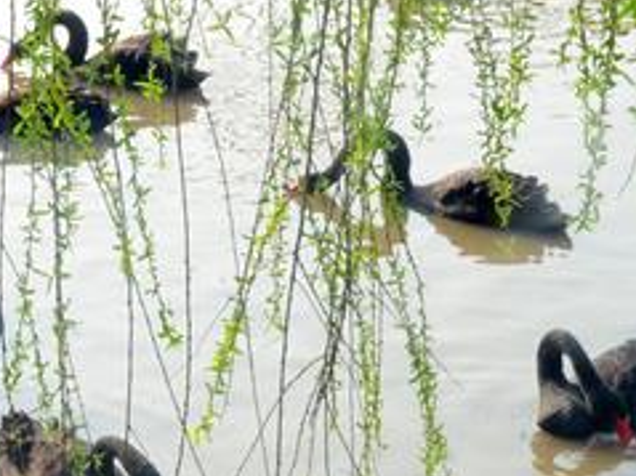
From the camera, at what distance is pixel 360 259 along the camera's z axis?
12.6ft

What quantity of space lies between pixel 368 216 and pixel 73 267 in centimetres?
573

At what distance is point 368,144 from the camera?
3.79 meters

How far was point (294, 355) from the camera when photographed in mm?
8684

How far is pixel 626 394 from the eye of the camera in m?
8.16

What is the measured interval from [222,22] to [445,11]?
513 millimetres

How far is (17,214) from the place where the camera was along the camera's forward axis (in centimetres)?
1020

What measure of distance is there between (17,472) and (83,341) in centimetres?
163

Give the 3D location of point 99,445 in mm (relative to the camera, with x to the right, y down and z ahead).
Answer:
(-665, 634, 6753)

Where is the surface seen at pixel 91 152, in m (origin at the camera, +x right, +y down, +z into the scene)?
(-0.39, -0.15, 3.84)

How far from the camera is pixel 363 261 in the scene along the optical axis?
3.87 m

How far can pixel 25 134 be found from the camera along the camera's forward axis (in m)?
3.93

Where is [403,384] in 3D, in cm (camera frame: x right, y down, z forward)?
(32, 56, 847)

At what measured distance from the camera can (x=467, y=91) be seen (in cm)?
1259

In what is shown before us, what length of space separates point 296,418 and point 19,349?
3945 mm

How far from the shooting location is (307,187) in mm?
3776

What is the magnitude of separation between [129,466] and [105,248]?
319 centimetres

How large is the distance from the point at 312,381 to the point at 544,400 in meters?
0.88
